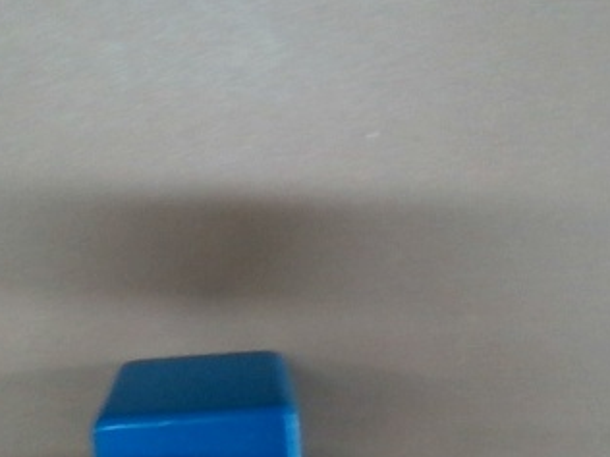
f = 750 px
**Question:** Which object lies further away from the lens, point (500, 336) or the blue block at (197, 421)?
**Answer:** Point (500, 336).

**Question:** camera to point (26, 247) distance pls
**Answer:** ~21.1 cm.

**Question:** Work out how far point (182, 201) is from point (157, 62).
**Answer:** ~3.8 cm.

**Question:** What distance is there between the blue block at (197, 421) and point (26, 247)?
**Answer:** ~7.8 cm.

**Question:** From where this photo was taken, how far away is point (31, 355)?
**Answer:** ~21.5 cm.

